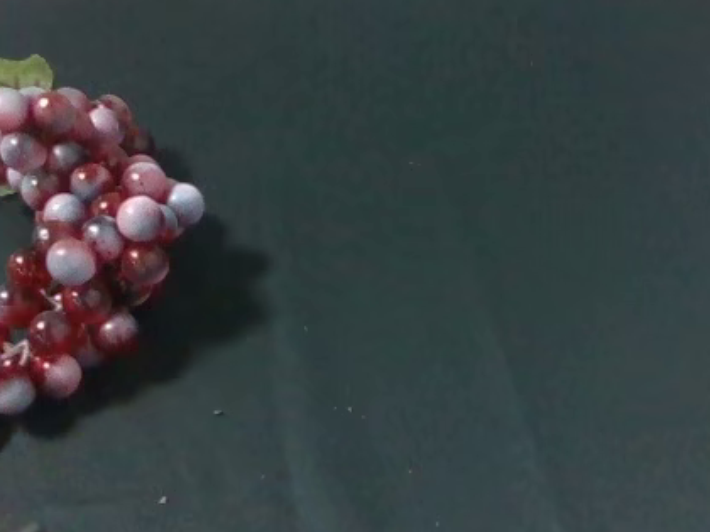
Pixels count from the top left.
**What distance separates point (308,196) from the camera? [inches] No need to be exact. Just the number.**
21

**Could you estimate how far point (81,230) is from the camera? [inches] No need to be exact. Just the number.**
17

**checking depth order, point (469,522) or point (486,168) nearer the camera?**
point (469,522)

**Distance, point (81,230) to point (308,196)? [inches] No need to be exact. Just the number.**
5

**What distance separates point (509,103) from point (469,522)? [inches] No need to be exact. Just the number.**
10

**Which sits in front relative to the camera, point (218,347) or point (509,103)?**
point (218,347)

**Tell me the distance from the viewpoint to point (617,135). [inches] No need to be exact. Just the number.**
21

